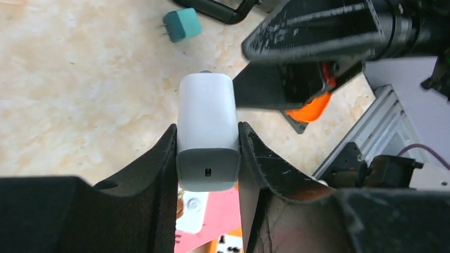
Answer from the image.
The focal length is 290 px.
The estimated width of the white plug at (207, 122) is 1.0in.
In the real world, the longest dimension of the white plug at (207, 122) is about 2.2in.
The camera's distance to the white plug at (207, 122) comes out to 4.9in.
